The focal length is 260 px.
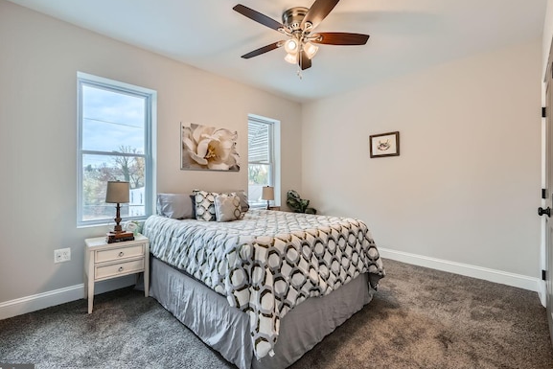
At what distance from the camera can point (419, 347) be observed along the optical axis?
70.7 inches

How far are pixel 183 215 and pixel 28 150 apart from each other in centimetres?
141

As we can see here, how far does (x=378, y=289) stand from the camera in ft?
9.01

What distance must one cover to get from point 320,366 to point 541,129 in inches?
120

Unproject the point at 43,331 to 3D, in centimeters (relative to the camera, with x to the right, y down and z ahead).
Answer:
(-173, 109, 196)

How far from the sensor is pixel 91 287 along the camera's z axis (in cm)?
223

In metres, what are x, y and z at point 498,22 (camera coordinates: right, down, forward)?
(2.03, -1.48, 2.40)

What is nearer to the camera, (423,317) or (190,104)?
(423,317)

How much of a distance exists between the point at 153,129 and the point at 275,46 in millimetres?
1718

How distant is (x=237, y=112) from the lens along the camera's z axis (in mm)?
3854

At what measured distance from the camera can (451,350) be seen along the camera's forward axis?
69.6 inches

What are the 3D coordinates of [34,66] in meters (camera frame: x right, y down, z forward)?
(-2.11, -1.03, 2.27)

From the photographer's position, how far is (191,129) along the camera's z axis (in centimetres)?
331

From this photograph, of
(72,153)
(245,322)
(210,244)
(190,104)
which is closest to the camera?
(245,322)

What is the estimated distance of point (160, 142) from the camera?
306cm

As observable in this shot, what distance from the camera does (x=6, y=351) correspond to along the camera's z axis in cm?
172

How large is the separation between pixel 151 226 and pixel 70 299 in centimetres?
94

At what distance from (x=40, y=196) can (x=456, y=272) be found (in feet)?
14.6

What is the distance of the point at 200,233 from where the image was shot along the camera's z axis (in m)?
2.05

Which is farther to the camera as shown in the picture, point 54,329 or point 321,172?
point 321,172

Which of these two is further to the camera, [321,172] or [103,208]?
[321,172]

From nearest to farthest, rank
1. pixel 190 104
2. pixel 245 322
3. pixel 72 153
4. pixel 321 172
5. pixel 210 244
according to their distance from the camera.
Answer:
pixel 245 322 → pixel 210 244 → pixel 72 153 → pixel 190 104 → pixel 321 172

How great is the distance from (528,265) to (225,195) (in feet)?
10.8
